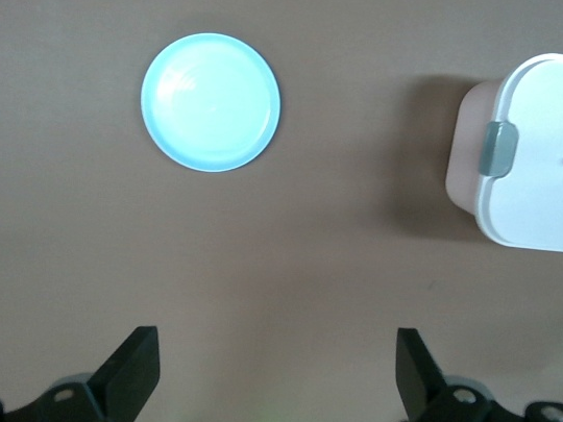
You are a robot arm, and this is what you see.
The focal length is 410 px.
In reality, the blue plate near <210, 89> is 18.8 cm wide.
